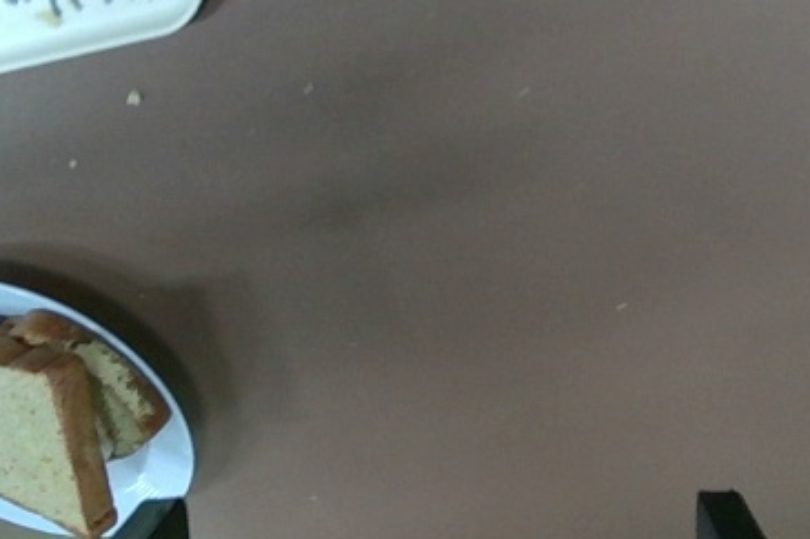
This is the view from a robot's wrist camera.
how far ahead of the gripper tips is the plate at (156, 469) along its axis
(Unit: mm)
363 millimetres.

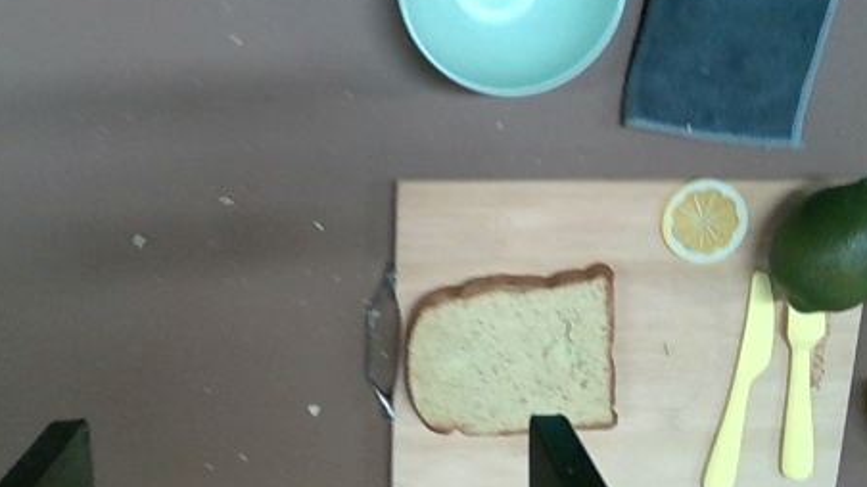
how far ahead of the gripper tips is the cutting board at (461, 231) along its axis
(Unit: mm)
333 millimetres.

